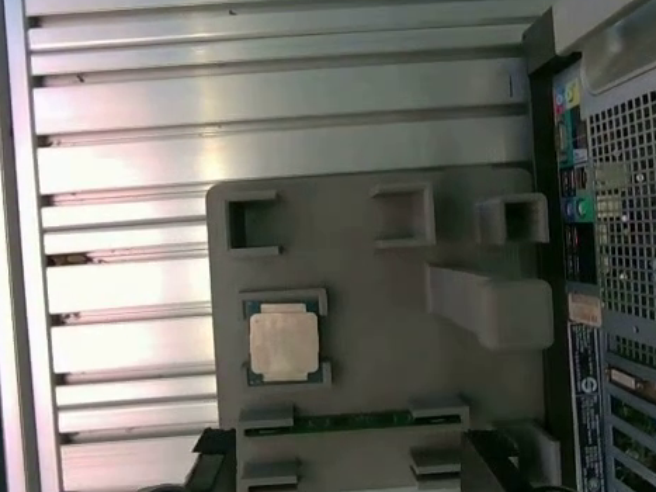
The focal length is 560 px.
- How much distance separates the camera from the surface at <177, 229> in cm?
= 36.7
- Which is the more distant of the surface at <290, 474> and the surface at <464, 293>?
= surface at <290, 474>
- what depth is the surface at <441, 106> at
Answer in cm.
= 37.3
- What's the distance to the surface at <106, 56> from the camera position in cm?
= 36.2
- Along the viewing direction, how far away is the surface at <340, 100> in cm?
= 37.0
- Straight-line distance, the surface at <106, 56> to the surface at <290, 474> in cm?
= 29.5
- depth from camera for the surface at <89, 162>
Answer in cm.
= 36.3
